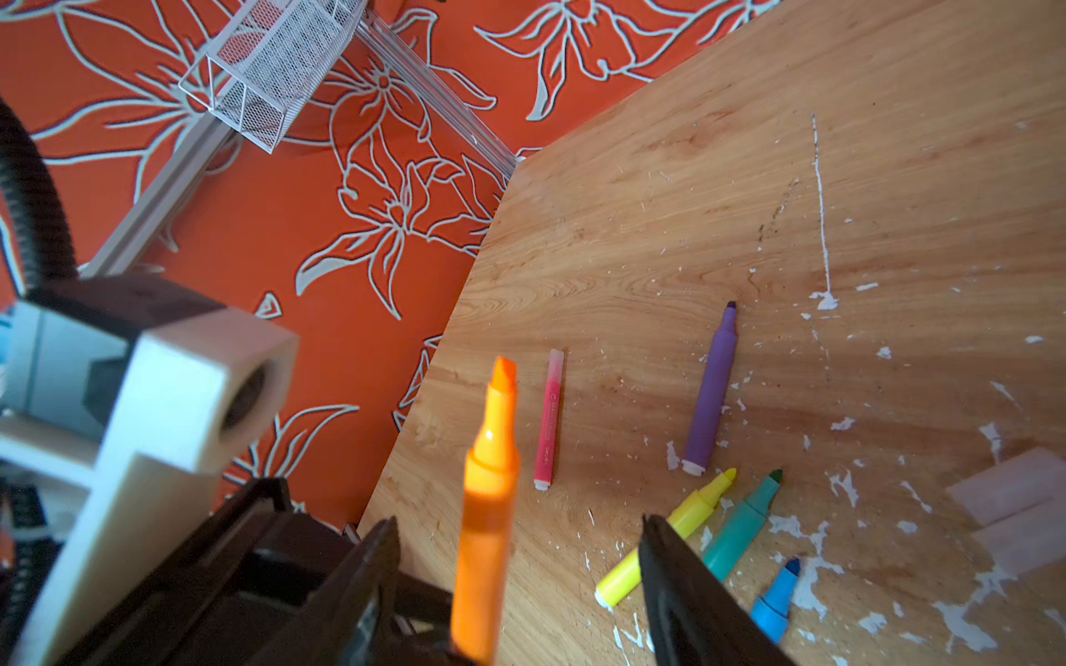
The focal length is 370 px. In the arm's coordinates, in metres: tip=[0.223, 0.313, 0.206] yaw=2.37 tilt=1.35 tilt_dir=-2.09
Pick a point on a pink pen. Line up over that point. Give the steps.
Pink pen: at (549, 420)
Spot straight below the gripper: (805, 626)
Gap right in the picture ≈ -0.149 m
Gap up in the picture ≈ 0.165 m
Picture right, in the arm's axes = (cos(yaw), sin(yaw)) = (cos(2.37), sin(2.37)) = (-0.717, 0.697)
Picture up, in the arm's axes = (-sin(yaw), cos(yaw)) = (-0.697, -0.717)
Move = gap right * picture right + gap up * picture up = -0.149 * (-0.717, 0.697) + 0.165 * (-0.697, -0.717) = (-0.008, -0.222) m
Target = tip + move = (0.223, 0.313) + (-0.008, -0.222) = (0.215, 0.091) m
Length of the move = sqrt((-0.008)^2 + (-0.222)^2) = 0.222 m
Lined up already (within 0.02 m)? 0.222 >= 0.02, so no
